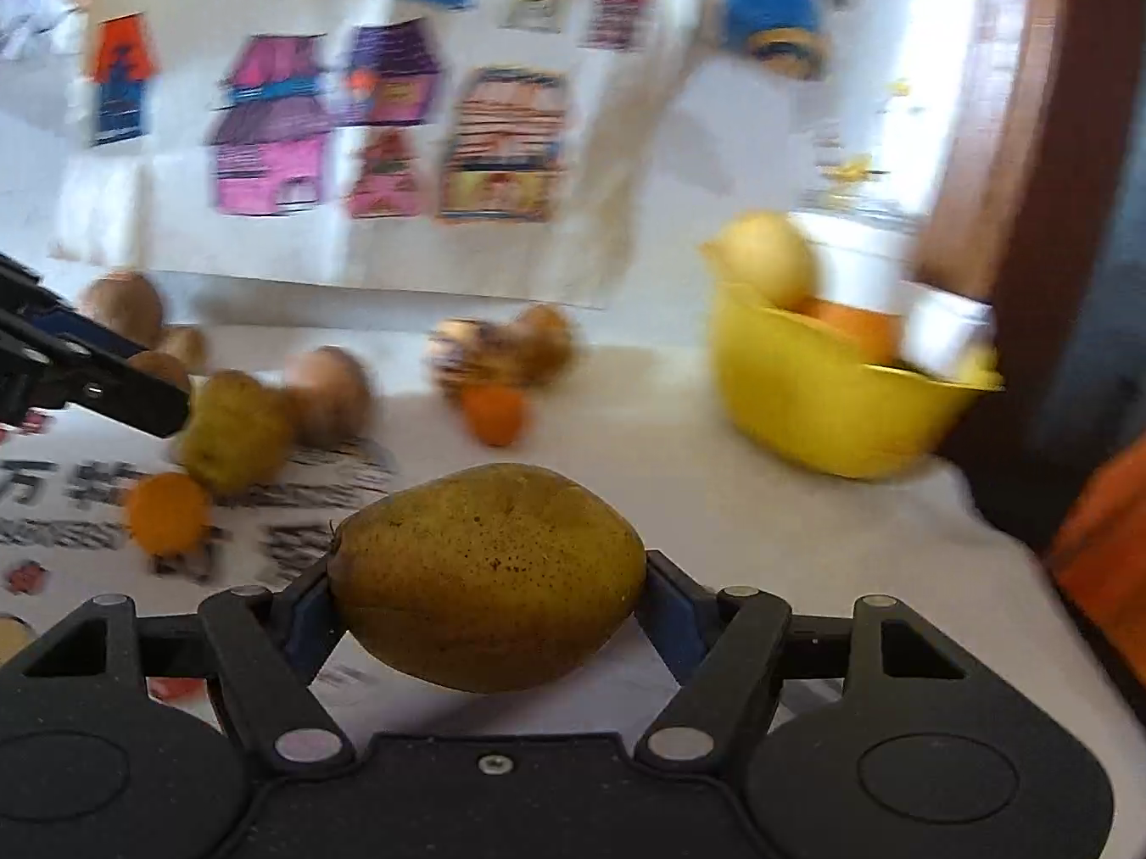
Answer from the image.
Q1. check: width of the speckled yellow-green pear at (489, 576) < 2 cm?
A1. No

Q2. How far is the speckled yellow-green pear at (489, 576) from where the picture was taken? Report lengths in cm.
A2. 10.8 cm

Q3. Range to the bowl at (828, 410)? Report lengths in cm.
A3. 31.7 cm

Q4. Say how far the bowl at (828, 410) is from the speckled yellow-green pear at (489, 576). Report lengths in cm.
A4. 28.1 cm

